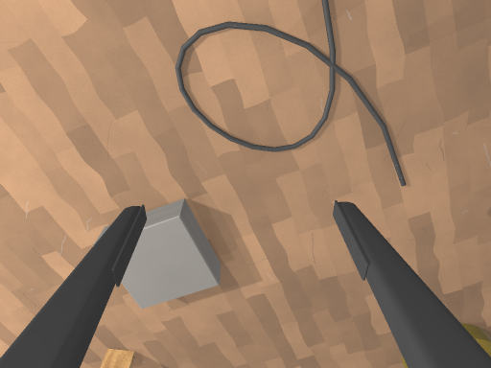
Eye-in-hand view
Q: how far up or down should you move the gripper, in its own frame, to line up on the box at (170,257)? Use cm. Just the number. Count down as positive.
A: +10.4
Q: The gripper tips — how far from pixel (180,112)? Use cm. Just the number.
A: 12.7
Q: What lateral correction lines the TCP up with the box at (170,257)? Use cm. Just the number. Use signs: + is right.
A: -5.2
